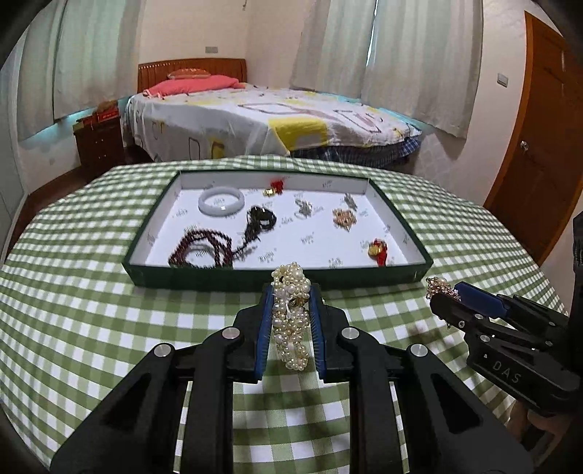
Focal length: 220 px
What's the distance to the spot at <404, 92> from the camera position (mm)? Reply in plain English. 1246 mm or so.
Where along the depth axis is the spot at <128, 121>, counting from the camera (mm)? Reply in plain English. Depth: 1469 mm.
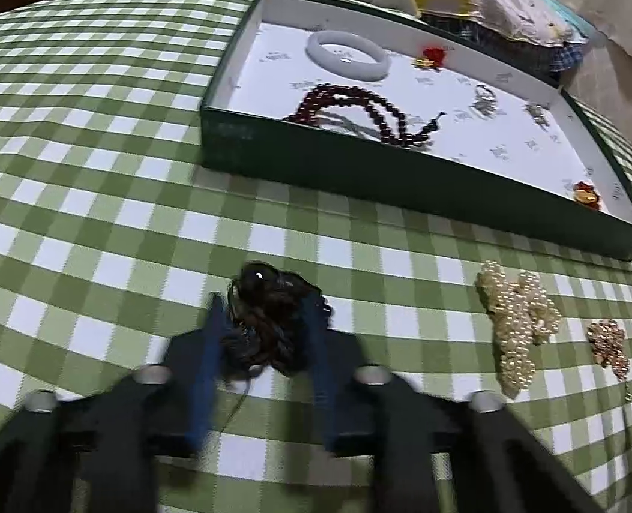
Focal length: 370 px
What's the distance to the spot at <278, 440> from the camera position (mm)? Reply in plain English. 110 mm or so.
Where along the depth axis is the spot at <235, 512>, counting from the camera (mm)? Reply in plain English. Depth: 93 mm.
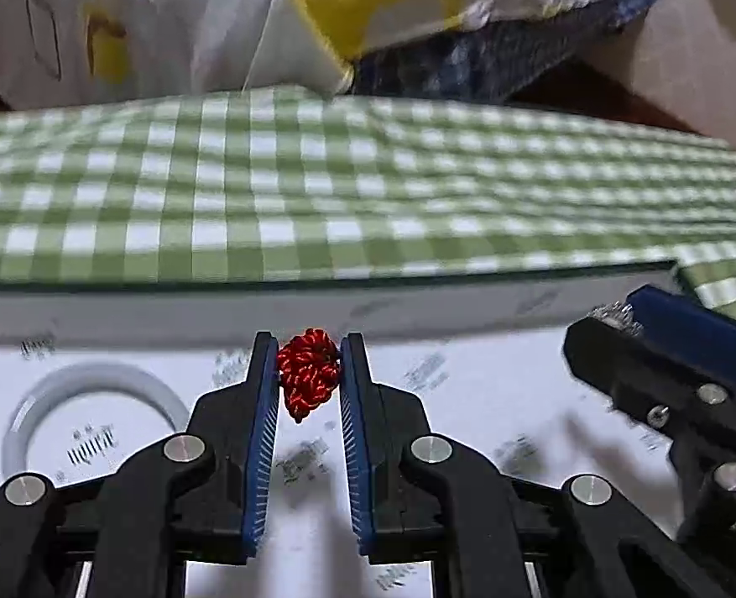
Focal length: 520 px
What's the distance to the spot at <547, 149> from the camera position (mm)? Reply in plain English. 352 mm or so.
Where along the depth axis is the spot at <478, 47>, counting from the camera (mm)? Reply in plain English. Depth: 489 mm.
